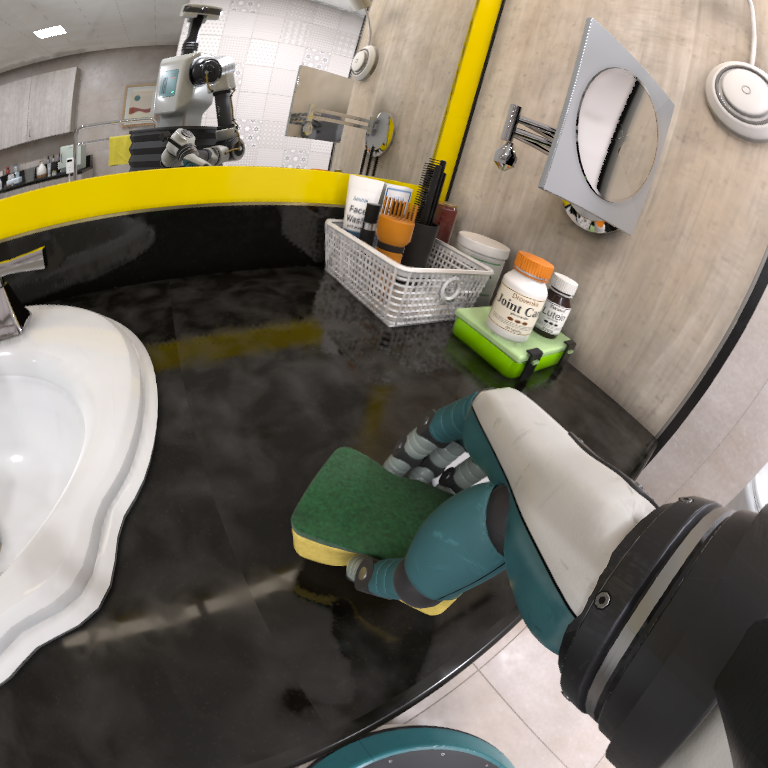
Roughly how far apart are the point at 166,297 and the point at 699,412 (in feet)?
4.066

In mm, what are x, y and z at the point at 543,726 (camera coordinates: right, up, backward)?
(486, -1044, -597)

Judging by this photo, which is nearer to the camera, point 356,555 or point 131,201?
point 356,555

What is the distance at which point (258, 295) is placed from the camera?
1.504ft

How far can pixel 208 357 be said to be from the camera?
33.0cm

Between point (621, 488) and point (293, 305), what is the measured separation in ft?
1.470

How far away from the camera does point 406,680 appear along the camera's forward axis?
0.147 meters

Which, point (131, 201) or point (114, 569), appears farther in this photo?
point (131, 201)

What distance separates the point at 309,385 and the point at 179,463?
147 mm

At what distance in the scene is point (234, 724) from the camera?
0.104 m

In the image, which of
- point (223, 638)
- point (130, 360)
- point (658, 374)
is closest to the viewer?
point (223, 638)

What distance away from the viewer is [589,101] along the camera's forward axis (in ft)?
0.663

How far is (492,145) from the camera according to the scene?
52.6cm

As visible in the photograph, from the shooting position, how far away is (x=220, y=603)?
159mm

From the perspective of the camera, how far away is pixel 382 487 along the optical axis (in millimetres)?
184

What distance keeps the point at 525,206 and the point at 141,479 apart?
2.126 ft

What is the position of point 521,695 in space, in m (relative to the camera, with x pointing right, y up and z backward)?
(0.420, -0.952, -0.691)

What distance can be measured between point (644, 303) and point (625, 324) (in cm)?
4.5

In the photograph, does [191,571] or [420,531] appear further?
[191,571]

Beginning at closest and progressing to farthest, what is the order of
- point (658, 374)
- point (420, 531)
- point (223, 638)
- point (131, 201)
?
point (420, 531), point (223, 638), point (131, 201), point (658, 374)

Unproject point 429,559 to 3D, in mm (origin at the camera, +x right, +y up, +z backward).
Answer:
(14, -54, -97)

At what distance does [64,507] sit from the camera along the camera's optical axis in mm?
144

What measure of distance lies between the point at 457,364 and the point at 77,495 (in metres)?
0.411
